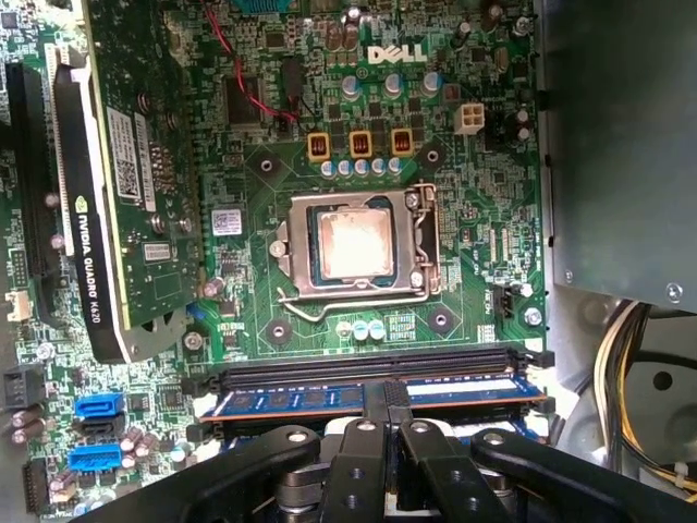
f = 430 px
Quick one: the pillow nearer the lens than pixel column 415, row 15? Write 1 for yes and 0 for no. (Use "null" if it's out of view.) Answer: null
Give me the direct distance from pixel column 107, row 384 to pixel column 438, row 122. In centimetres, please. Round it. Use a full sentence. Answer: The 3D distance between pixel column 107, row 384 and pixel column 438, row 122 comes to 19 centimetres.
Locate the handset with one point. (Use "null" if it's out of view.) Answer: null
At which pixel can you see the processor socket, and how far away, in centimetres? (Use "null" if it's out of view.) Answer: column 354, row 245, 19 centimetres
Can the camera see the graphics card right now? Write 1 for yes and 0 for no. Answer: 1
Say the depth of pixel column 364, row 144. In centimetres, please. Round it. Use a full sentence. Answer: From the lens, pixel column 364, row 144 is about 19 centimetres away.
